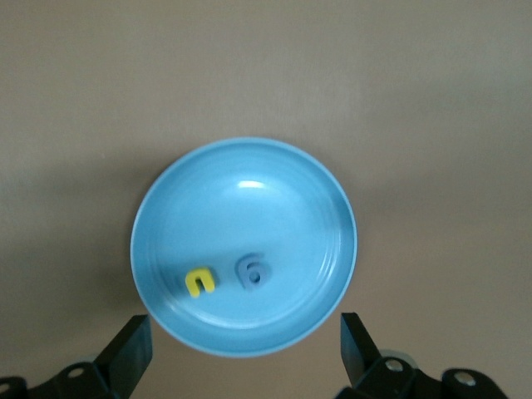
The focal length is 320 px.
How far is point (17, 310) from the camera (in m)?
0.28
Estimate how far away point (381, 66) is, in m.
0.30
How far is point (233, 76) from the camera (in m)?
0.28
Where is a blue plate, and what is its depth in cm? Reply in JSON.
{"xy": [246, 219], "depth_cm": 29.4}
